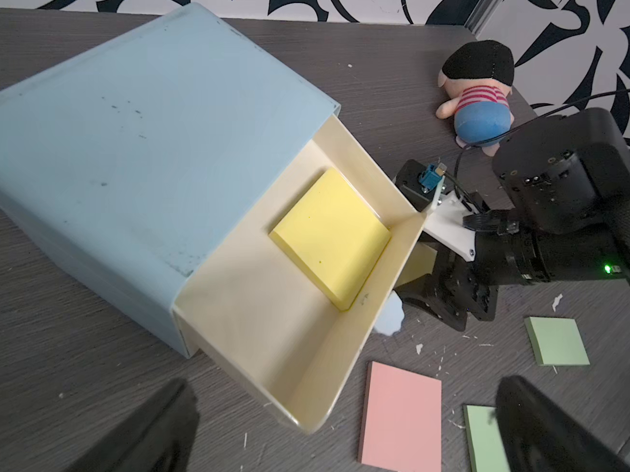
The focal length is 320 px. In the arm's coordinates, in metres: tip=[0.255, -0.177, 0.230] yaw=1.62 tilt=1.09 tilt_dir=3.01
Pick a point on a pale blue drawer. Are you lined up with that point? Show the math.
Pale blue drawer: at (119, 136)
Where the gripper would land if lowered vertically: (257, 428)
Offset right in the image: about -0.105 m
Offset up in the image: about 0.113 m
Image right, in the arm's axes = (cos(yaw), sin(yaw)) = (cos(1.62), sin(1.62)) = (-0.049, 0.999)
Image up, in the arm's axes = (-sin(yaw), cos(yaw)) = (-0.999, -0.049)
Move = offset right * image right + offset up * image up = -0.105 * (-0.049, 0.999) + 0.113 * (-0.999, -0.049) = (-0.108, -0.110) m
Goal = tip + move = (0.255, -0.177) + (-0.108, -0.110) = (0.147, -0.287) m
Distance to move = sqrt((-0.108)^2 + (-0.110)^2) = 0.154 m
Lined up (within 0.02 m)? 0.154 >= 0.02, so no
